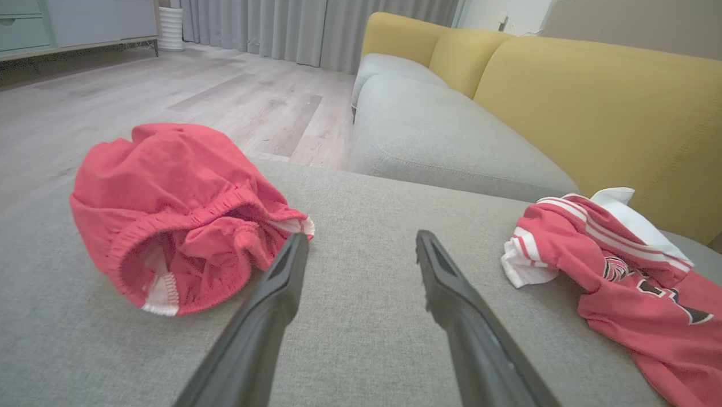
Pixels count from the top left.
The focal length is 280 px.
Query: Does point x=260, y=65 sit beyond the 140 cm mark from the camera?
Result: yes
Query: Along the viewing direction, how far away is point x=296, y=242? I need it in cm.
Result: 10 cm
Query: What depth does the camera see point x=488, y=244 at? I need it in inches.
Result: 12 in
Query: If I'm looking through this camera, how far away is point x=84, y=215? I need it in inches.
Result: 6 in
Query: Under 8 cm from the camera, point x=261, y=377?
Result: yes
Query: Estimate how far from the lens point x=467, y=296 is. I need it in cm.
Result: 7 cm
